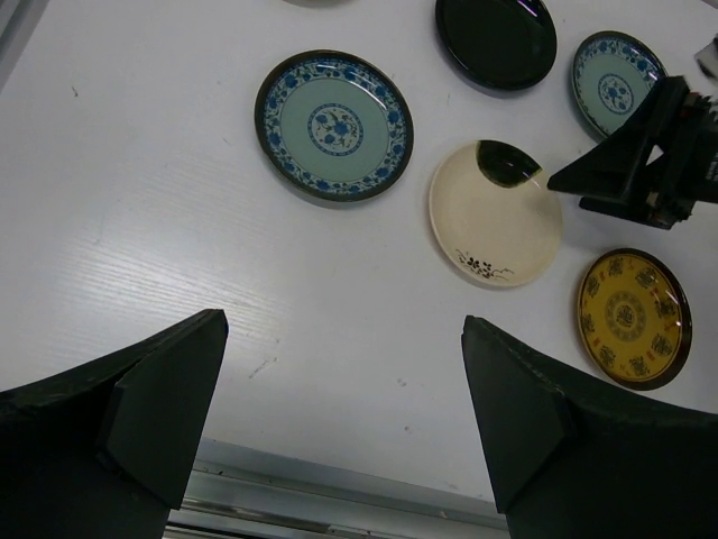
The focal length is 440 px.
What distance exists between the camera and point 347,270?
1.318ft

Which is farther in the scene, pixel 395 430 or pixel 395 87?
pixel 395 87

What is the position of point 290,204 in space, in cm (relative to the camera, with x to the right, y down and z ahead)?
(-6.2, -6.2, 39.8)

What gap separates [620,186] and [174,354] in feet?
1.240

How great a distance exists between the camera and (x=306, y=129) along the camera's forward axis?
1.348ft

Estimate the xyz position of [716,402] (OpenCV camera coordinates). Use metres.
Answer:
(0.404, 0.145, 0.493)

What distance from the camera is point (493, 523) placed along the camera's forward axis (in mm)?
405

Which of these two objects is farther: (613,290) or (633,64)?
(633,64)

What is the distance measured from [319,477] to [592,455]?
0.344 metres

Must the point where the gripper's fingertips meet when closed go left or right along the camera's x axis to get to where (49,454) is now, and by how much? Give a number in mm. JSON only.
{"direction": "left", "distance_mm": 42}

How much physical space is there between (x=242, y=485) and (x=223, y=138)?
0.296m

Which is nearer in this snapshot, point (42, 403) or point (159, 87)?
point (42, 403)

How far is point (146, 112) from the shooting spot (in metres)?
0.377

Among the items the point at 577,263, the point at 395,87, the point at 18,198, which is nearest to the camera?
the point at 18,198

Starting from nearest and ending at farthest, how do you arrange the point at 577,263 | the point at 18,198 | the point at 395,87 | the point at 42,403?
the point at 42,403
the point at 18,198
the point at 395,87
the point at 577,263

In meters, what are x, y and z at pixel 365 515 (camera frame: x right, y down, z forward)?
(0.005, 0.208, 0.376)

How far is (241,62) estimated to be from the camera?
1.338 feet

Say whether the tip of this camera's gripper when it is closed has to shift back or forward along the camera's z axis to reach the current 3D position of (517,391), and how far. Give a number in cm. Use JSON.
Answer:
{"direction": "back", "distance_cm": 5.3}

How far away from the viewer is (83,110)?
0.363 metres

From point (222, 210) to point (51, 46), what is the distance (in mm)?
195

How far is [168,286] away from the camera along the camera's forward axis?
1.178 ft

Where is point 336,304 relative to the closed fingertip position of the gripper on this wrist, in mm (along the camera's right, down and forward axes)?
(-14, 11, 245)

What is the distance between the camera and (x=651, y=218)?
0.384 meters

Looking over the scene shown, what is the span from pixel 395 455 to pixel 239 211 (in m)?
0.254

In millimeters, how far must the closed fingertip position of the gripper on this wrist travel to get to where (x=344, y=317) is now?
246

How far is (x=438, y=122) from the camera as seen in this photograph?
45.5 centimetres

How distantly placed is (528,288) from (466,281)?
7.2cm
